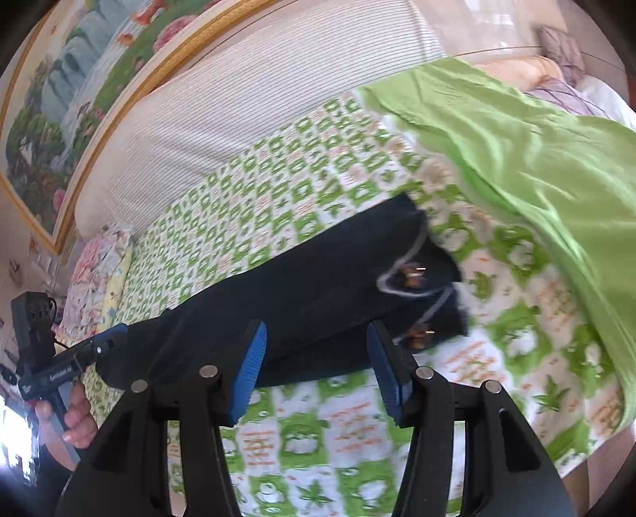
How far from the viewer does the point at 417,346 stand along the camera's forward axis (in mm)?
135

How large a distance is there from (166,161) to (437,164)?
2.248 ft

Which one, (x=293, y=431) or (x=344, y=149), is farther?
(x=344, y=149)

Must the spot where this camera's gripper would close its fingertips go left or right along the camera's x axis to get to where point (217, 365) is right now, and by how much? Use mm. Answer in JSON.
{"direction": "left", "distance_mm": 38}

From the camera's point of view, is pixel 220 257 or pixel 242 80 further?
pixel 242 80

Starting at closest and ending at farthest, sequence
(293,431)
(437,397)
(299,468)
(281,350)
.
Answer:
(437,397)
(299,468)
(293,431)
(281,350)

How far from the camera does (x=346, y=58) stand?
44.8 cm

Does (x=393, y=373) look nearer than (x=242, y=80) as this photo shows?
Yes

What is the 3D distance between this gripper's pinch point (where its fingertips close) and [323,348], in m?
0.05

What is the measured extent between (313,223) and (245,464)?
276 mm

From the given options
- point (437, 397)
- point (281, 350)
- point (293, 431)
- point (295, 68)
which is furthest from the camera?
point (295, 68)

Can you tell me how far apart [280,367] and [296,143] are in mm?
464

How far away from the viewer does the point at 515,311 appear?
0.383 ft

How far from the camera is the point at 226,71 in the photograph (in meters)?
0.46

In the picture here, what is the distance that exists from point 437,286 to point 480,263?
0.05 meters

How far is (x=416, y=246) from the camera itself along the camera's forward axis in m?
0.15

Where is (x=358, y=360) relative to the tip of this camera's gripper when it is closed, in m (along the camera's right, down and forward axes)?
(0.028, 0.030, 0.026)

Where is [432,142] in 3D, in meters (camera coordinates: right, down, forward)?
(0.154, -0.159, 0.271)

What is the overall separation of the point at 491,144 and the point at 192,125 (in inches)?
26.20

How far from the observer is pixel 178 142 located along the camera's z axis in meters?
0.54

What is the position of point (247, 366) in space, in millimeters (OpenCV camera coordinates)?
(-26, 39, 85)

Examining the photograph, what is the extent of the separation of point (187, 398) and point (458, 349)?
0.15m

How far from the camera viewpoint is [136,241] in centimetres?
73.9

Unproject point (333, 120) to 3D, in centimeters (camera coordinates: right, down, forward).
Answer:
(3.8, -30.6, 46.3)

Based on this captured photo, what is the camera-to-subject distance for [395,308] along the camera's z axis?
14.8cm

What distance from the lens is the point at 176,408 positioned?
0.200 feet

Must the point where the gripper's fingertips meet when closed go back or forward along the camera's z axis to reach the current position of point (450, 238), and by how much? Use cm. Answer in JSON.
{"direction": "forward", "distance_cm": 4.3}
